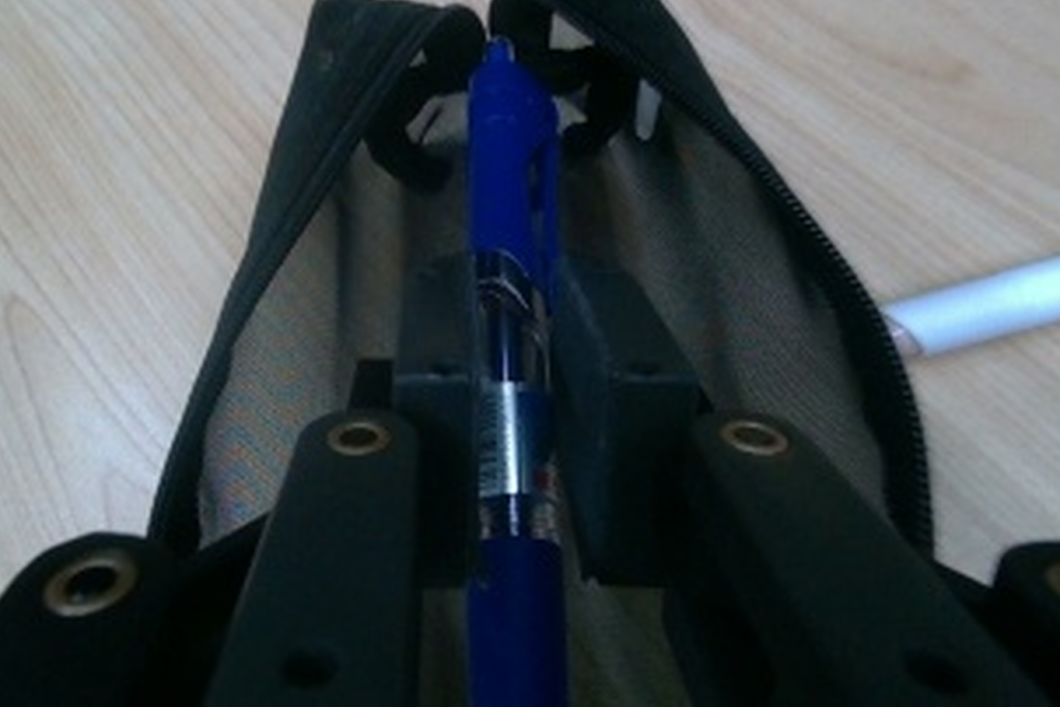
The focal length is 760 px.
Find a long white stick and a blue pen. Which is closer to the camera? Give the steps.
Long white stick: at (1058, 288), depth: about 15.5 cm
Blue pen: at (516, 603), depth: about 8.9 cm
Comparison: 8.9 < 15.5
Answer: blue pen
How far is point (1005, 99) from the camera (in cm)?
18.3
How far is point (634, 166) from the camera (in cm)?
18.9
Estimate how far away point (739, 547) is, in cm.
6.2
